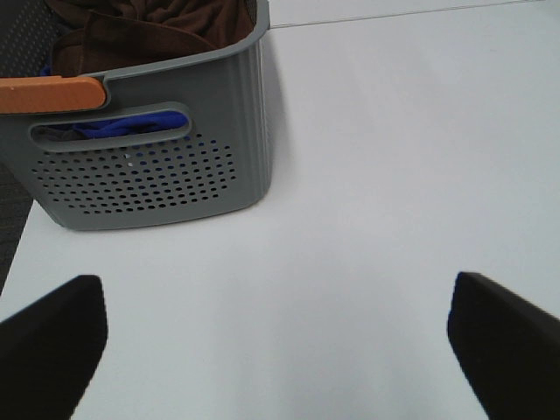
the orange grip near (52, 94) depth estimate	0.30 metres
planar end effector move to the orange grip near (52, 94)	left by 0.15 metres and up by 0.03 metres
